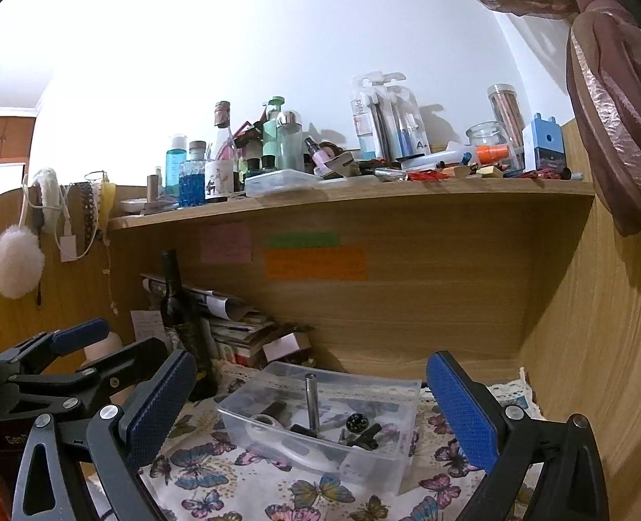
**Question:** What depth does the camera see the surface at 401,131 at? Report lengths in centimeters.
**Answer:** 41.0 cm.

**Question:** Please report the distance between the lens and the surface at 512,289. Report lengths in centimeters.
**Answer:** 41.3 cm.

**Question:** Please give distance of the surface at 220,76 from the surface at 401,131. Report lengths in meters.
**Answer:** 0.481 m.

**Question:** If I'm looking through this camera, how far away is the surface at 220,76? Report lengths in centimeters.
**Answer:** 55.4 cm.

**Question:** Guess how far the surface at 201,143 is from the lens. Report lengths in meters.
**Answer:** 0.391 m.

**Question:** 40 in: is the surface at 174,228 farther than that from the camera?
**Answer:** No.

